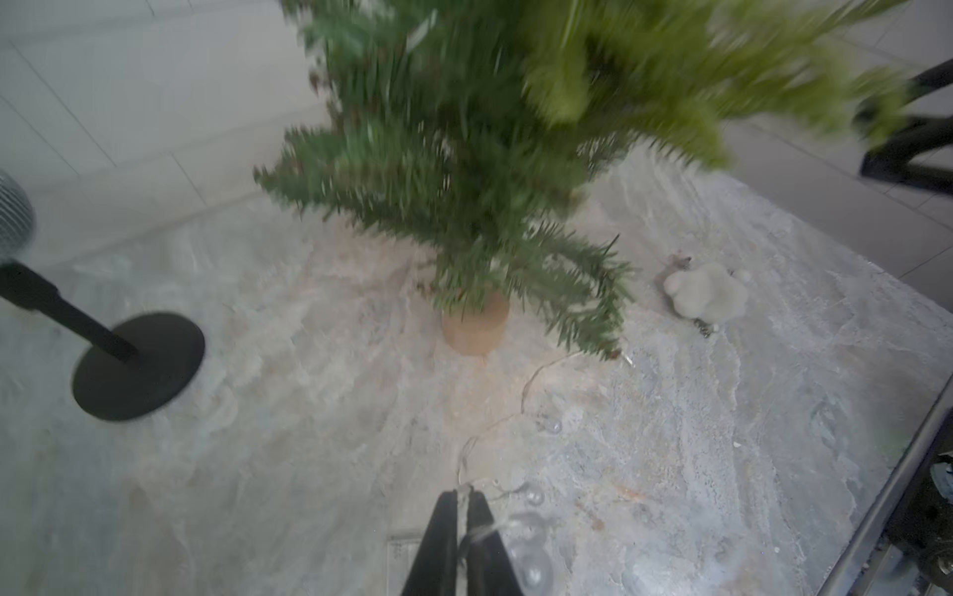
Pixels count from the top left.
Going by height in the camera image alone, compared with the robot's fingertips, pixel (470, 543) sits lower.
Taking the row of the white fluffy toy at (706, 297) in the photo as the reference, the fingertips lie below it.
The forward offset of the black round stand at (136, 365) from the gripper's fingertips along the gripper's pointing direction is 21.6 centimeters.
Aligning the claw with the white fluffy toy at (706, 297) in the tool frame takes 30.1 centimeters to the right and 8.1 centimeters down.
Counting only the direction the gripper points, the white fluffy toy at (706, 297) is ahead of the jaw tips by 31.0 centimeters.
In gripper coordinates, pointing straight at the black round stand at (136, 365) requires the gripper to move down.
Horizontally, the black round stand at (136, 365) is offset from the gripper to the left.
